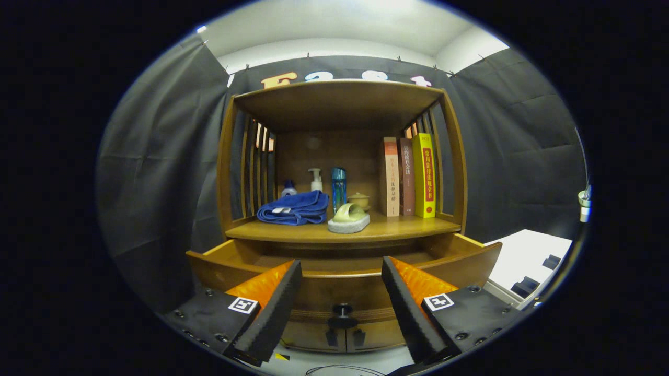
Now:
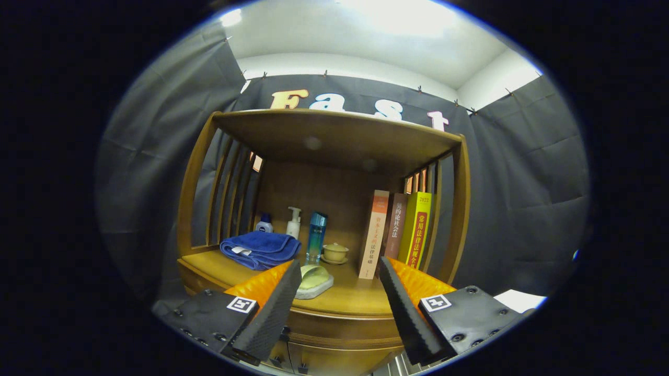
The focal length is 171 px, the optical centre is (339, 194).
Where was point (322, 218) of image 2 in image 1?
[341, 171]
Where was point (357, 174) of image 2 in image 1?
[362, 133]
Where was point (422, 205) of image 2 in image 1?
[424, 143]
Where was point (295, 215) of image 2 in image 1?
[316, 175]
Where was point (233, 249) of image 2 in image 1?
[273, 211]
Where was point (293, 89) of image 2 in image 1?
[281, 73]
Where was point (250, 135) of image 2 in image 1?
[264, 111]
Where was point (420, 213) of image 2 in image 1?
[425, 149]
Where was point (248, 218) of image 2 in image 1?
[272, 189]
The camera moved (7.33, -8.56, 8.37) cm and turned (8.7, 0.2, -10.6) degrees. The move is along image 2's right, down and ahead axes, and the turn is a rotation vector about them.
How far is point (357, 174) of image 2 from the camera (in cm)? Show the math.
In image 1: (362, 133)
Lens distortion: too large to triangulate
Estimated depth ≈ 65.1 cm
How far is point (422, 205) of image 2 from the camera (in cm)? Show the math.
In image 1: (424, 143)
Lens distortion: too large to triangulate
Estimated depth ≈ 38.5 cm
